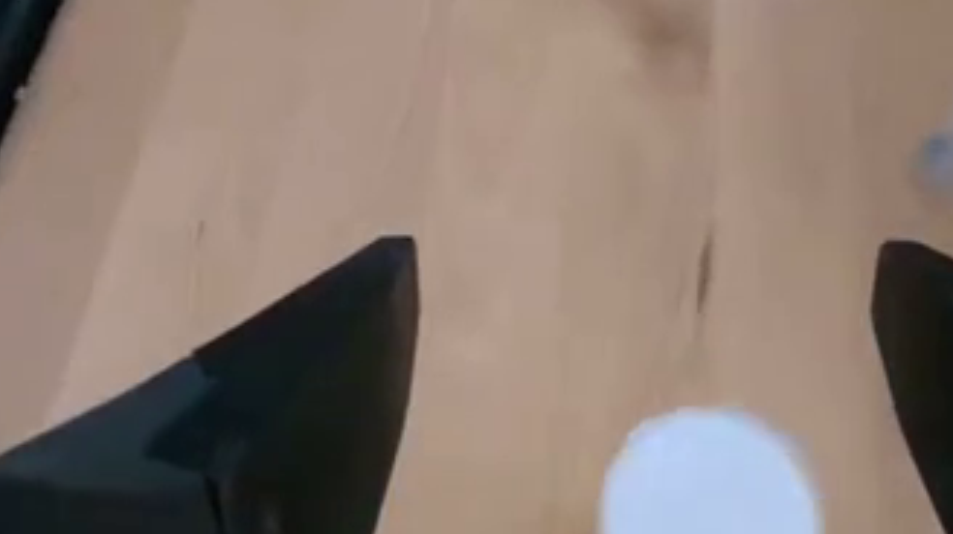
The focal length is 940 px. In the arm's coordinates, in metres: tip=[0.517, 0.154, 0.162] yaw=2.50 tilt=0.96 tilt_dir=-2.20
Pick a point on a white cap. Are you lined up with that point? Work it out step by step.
White cap: at (707, 523)
Where the gripper would land if it went straight down: (609, 500)
Gap right in the picture ≈ 0.019 m
Gap up in the picture ≈ -0.004 m
Picture right, in the arm's axes = (cos(yaw), sin(yaw)) = (cos(2.50), sin(2.50)) = (-0.801, 0.598)
Picture up, in the arm's axes = (-sin(yaw), cos(yaw)) = (-0.598, -0.801)
Move = gap right × picture right + gap up × picture up = 0.019 × (-0.801, 0.598) + (-0.004) × (-0.598, -0.801) = (-0.013, 0.015) m
Target = tip + move = (0.517, 0.154) + (-0.013, 0.015) = (0.504, 0.169) m
Length of the move = √((-0.013)² + 0.015²) = 0.01985 m
Lined up (within 0.02 m)? 0.01985 < 0.02, so yes
